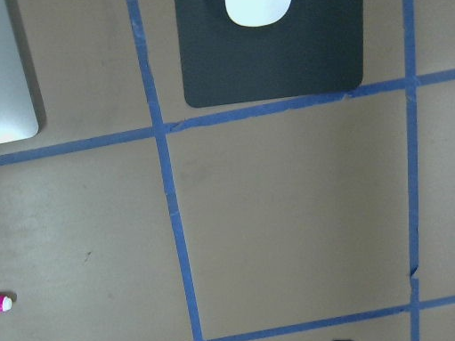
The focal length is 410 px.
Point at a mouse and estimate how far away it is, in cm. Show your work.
Location: (259, 4)
Endpoints: (225, 8), (288, 8)
Size in the image = 288 - 225 = 63 px
Actual size ~ 5.3 cm
Distance = focal length * actual size / size in the image = 410 * 5.3 / 63 = 34.5 cm
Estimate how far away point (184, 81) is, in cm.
37.7
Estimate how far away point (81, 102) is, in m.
0.380
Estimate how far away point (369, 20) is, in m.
0.367
